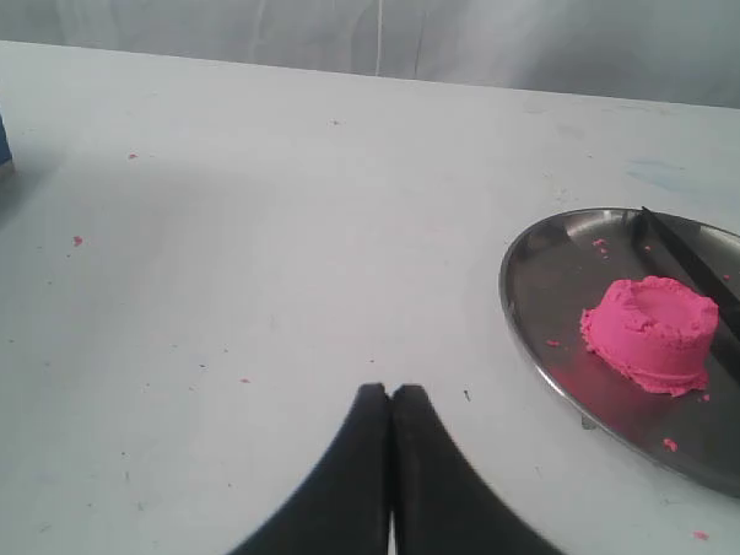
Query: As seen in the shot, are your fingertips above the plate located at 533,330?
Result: no
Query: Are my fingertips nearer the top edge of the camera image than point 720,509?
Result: yes
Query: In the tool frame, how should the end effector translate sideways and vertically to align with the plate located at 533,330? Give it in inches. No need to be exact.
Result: right: 4 in, down: 4 in
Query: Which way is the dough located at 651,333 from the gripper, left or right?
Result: right
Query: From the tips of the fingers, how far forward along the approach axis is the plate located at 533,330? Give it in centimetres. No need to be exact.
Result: approx. 23 cm
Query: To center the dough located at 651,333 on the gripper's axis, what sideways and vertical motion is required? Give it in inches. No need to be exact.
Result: right: 6 in, down: 3 in
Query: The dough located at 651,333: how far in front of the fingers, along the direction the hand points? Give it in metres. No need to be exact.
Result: approx. 0.20 m
